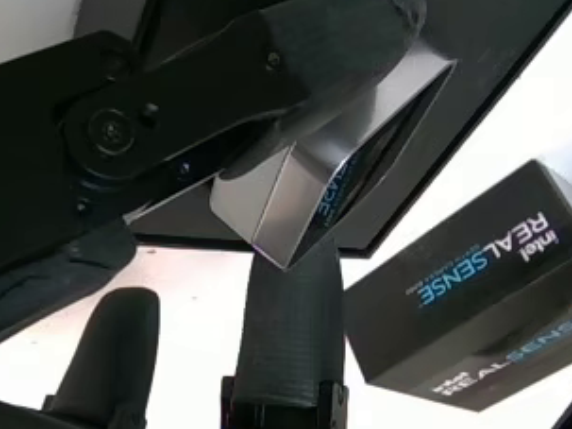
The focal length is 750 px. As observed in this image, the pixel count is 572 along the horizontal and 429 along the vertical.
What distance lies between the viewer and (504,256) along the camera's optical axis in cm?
26.5

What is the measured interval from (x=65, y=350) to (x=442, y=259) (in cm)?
14.6

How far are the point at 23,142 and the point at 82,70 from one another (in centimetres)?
1.2

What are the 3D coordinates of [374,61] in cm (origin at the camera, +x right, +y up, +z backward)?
(1.2, 2.2, -11.3)

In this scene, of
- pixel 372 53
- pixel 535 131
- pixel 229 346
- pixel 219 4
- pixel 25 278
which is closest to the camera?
pixel 25 278

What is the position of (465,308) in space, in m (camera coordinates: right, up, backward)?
(0.062, -0.034, -0.269)

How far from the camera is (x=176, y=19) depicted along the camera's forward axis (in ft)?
0.451

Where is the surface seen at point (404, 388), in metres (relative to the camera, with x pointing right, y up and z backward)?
(0.046, -0.069, -0.297)

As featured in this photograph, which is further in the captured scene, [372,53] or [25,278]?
[372,53]

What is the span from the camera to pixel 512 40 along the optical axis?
0.553 feet

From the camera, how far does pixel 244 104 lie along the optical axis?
98 millimetres

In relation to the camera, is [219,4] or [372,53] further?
[219,4]

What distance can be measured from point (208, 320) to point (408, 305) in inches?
3.03

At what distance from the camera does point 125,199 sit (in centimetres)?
9.0

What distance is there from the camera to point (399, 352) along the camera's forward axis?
0.281 meters

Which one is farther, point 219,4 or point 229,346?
point 229,346

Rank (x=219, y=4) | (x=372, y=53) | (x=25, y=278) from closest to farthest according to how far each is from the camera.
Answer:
(x=25, y=278) < (x=372, y=53) < (x=219, y=4)

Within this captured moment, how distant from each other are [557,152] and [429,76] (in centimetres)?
14.5

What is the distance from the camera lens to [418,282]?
0.282 meters

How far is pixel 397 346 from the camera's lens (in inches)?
11.09

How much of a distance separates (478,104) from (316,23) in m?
0.082

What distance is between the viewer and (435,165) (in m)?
0.192

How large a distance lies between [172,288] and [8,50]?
0.389 feet
